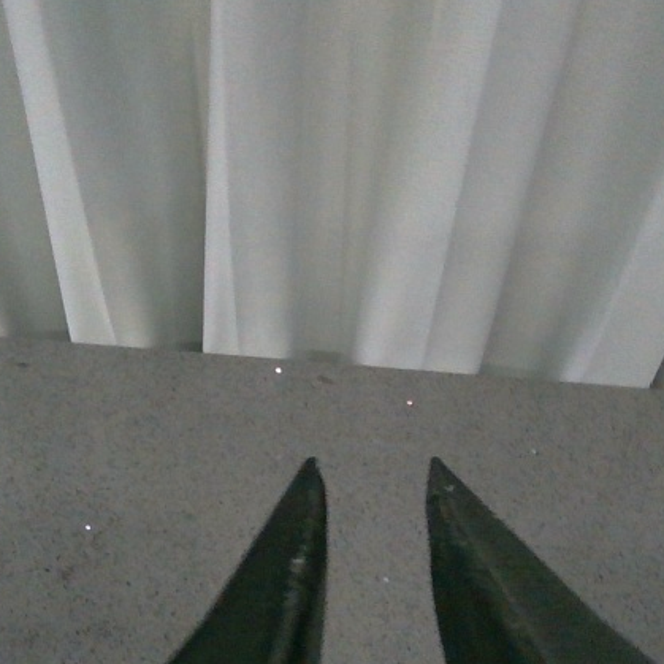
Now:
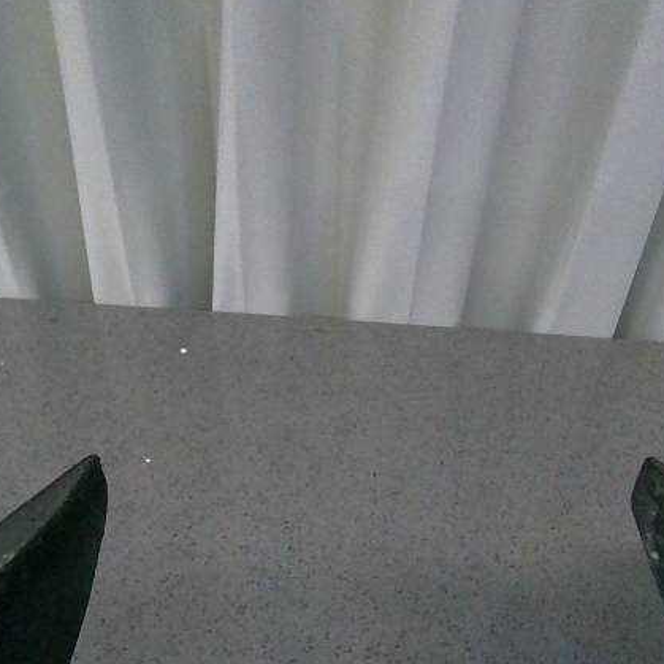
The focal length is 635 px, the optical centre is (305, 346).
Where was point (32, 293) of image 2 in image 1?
[1, 331]
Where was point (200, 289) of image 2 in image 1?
[189, 332]
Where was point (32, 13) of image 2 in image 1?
out of view
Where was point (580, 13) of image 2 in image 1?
[641, 29]
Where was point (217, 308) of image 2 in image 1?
[209, 350]
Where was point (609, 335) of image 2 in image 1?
[646, 385]
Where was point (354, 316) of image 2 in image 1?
[361, 360]
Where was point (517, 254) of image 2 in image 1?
[548, 296]
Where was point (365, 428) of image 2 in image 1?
[375, 514]
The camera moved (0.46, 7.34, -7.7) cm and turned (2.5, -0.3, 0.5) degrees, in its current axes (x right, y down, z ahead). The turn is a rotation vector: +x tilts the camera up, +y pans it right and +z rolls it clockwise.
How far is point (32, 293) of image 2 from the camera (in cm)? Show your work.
In image 1: (1, 331)
Lens distortion: small
Without the rotation = (1, 331) rotated by (-2.5, 0.3, -0.5) degrees = (5, 361)
Parallax in y = 361 - 293 = 68 px
Pixels from centre = 361 - 346 = 15 px
Depth = (focal length · move down - pixels from centre · move ahead) / parallax = (635 · 7.34 - 15 · (-7.7)) / 68 = (4660.9 - (-115.5)) / 68 = 4776.4 / 68 = 70.2 cm
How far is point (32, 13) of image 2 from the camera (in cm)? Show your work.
In image 1: out of view, so can't triangulate
Depth by eye ≈ 54.8 cm
